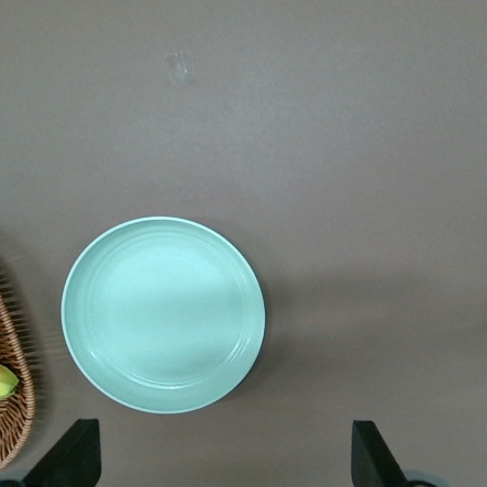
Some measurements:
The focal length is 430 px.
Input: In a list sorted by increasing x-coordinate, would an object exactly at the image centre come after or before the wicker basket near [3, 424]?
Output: after
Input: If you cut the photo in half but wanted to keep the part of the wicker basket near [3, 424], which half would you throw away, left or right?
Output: right
